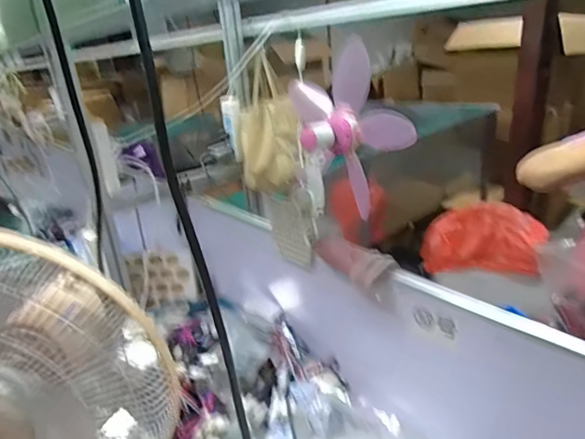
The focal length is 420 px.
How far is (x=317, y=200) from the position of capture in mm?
805

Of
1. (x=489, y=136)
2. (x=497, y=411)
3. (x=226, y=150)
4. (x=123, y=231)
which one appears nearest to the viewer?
(x=497, y=411)

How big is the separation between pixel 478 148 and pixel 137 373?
2.202 m

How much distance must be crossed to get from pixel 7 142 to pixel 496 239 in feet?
8.077

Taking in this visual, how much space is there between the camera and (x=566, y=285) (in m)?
0.961

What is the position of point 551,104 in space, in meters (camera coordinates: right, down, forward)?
(1.492, -0.663, 2.447)

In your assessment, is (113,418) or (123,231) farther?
(123,231)

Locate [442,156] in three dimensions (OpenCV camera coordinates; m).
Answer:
(0.824, -0.344, 2.335)

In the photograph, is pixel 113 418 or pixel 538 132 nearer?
pixel 113 418

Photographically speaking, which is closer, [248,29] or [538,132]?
[248,29]

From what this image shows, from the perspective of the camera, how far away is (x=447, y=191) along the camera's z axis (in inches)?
96.46

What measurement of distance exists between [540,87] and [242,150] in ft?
6.413

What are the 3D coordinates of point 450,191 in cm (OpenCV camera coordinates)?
(91.1, -16.0, 244.3)

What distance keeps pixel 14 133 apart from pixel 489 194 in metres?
2.613

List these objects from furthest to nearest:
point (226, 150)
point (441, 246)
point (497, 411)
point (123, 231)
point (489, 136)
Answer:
1. point (489, 136)
2. point (441, 246)
3. point (226, 150)
4. point (123, 231)
5. point (497, 411)

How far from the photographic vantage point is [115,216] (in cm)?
102.5

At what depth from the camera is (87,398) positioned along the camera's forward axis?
57.9 centimetres

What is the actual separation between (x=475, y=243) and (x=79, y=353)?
4.873ft

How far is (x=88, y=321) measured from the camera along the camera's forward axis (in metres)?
0.593

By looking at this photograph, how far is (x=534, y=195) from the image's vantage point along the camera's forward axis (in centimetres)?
257.3

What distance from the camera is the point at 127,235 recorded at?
1068 millimetres

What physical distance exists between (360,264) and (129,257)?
0.670 metres

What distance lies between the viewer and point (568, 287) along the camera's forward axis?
95.9 centimetres
